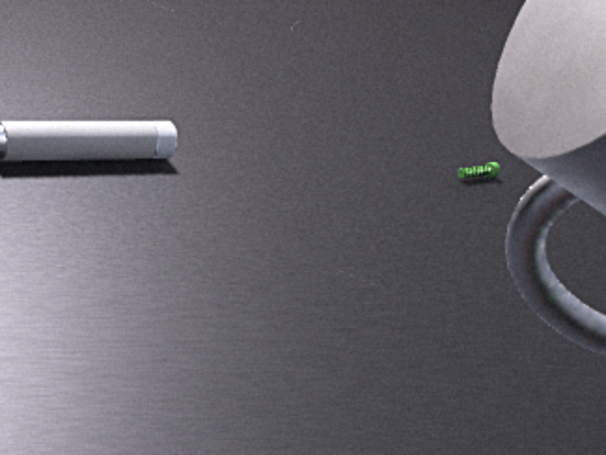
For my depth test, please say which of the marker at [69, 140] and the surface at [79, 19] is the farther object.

The surface at [79, 19], by depth.

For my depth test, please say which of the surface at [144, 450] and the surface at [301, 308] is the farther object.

The surface at [301, 308], by depth.

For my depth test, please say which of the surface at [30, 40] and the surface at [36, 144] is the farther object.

The surface at [30, 40], by depth.

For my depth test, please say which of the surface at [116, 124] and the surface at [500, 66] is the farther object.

The surface at [116, 124], by depth.

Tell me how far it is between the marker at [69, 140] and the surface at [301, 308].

It comes to 5.0 inches.

